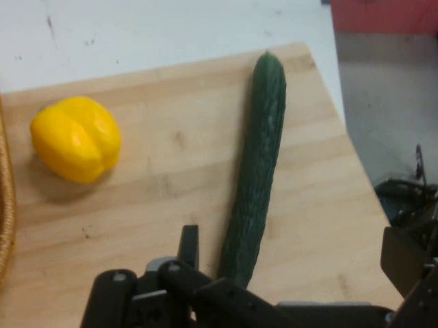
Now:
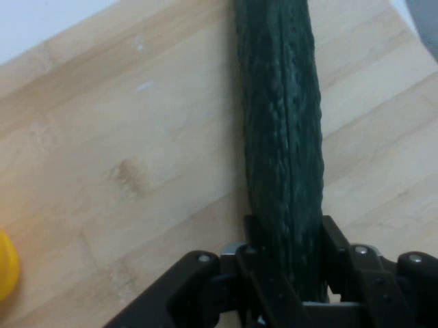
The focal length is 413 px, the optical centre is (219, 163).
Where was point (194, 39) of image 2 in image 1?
[230, 87]
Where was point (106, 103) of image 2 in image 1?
[178, 103]
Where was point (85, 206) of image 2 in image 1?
[154, 146]
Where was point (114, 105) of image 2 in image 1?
[182, 105]
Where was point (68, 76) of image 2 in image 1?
[163, 86]
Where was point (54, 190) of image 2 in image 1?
[141, 134]
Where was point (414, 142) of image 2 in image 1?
[324, 163]
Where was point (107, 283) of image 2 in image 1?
[154, 183]
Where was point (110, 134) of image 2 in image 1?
[176, 117]
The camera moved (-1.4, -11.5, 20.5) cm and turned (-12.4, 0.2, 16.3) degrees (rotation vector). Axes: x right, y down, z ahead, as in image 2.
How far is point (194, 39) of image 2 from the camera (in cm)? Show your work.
Same point in image 1: (230, 87)
Lens distortion: small
Without the rotation = (230, 87) rotated by (12.4, -0.2, -16.3) degrees = (193, -9)
Shift in y = -9 - 39 = -48 px
Pixels from centre = -9 - 163 = -172 px
Depth = (focal length · move down - pixels from centre · move ahead) / shift = (413 · (-11.5) - (-172) · 20.5) / (-48) = (-4749.5 - (-3526)) / (-48) = -1223.5 / (-48) = 25.5 cm
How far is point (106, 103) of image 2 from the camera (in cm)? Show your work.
Same point in image 1: (178, 103)
Lens distortion: small
Without the rotation = (178, 103) rotated by (12.4, -0.2, -16.3) degrees = (145, 24)
Shift in y = 24 - 103 = -79 px
Pixels from centre = 24 - 163 = -139 px
Depth = (focal length · move down - pixels from centre · move ahead) / shift = (413 · (-11.5) - (-139) · 20.5) / (-79) = (-4749.5 - (-2849.5)) / (-79) = -1900 / (-79) = 24.1 cm
